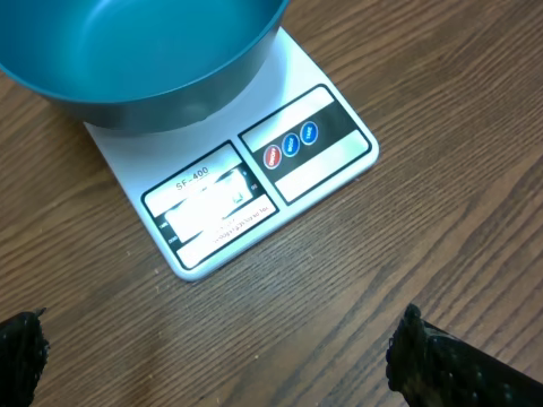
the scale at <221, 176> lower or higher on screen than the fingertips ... higher
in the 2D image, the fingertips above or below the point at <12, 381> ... above
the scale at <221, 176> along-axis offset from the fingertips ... 0.144 m
